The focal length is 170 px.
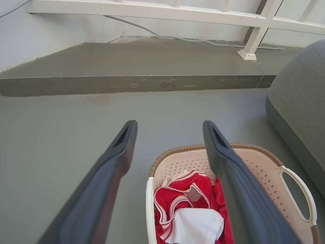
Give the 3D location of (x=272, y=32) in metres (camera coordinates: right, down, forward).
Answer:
(0.613, -0.500, 0.882)

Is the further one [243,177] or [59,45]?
[59,45]

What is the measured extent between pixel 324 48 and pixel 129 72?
55.7cm

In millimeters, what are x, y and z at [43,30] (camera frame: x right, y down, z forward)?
(-397, -306, 532)

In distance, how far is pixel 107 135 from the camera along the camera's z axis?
0.491 metres

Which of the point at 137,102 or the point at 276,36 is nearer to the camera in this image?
the point at 137,102

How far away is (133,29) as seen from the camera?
76.0 cm

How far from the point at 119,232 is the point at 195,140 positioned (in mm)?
308

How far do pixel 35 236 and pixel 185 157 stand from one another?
343 millimetres

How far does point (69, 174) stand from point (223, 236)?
0.369 metres

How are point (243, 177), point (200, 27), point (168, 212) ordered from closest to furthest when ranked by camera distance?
point (243, 177) < point (168, 212) < point (200, 27)

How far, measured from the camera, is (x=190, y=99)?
0.636 m

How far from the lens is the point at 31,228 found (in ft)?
1.083

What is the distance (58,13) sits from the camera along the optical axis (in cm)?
49.2

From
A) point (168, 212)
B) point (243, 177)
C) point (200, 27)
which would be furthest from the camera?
point (200, 27)

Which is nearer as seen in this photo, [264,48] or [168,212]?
[168,212]

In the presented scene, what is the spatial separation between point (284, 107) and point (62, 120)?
26.27 inches

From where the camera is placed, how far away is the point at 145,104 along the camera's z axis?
1.935ft

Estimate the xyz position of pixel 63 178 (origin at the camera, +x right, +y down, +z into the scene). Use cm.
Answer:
(-23.8, 13.7, 40.1)

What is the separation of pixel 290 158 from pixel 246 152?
10.06 inches

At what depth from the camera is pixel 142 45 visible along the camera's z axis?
72.4 centimetres

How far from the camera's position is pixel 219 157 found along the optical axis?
0.079 m

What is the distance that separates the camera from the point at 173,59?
0.681 meters
